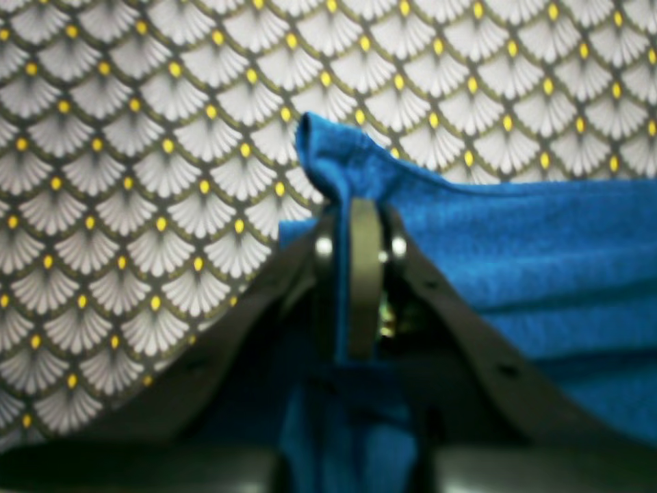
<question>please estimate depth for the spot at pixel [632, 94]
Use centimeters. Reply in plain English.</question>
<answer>Seen from the camera, the spot at pixel [632, 94] lies at a depth of 18.8 centimeters.</answer>
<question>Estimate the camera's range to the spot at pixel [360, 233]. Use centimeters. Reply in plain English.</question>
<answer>From the lens, the spot at pixel [360, 233] is about 9.8 centimeters away.</answer>
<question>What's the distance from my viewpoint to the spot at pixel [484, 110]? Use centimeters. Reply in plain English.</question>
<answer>Looking through the camera, the spot at pixel [484, 110] is about 19.1 centimeters away.</answer>
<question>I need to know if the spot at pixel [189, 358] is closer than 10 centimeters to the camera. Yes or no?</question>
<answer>Yes</answer>
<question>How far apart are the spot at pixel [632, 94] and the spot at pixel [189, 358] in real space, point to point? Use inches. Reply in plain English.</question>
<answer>The 3D distance between the spot at pixel [632, 94] and the spot at pixel [189, 358] comes to 9.6 inches.</answer>
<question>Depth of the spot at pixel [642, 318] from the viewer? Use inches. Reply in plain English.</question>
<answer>The z-distance from the camera to the spot at pixel [642, 318] is 6.4 inches.</answer>
